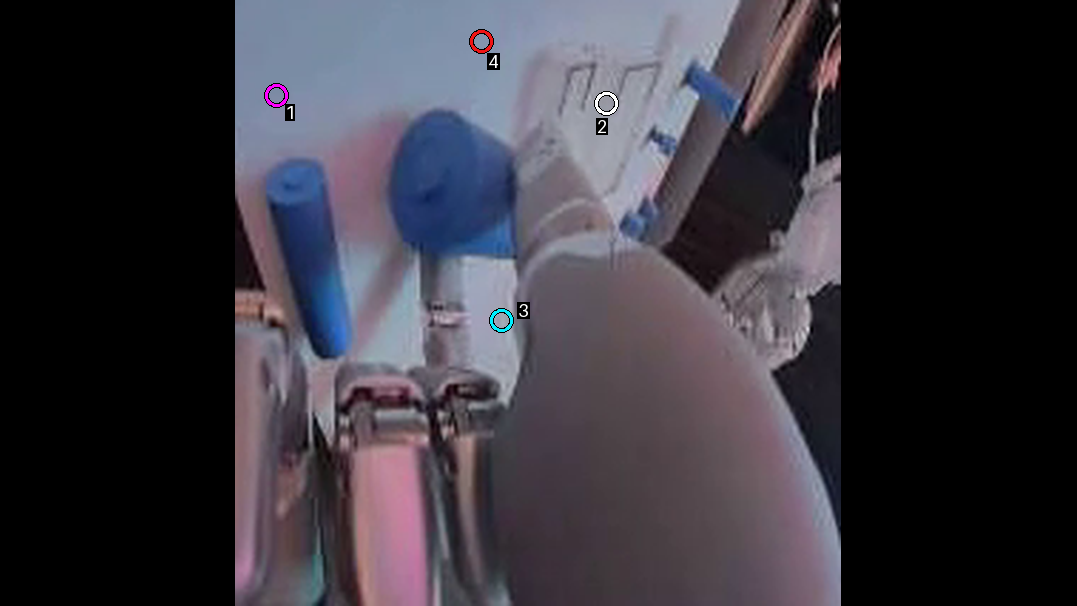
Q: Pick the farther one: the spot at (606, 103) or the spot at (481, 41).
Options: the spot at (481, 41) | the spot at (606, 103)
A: the spot at (606, 103)
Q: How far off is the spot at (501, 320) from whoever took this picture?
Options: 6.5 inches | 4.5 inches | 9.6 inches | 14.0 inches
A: 9.6 inches
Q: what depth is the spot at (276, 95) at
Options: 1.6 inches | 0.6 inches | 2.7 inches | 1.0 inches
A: 2.7 inches
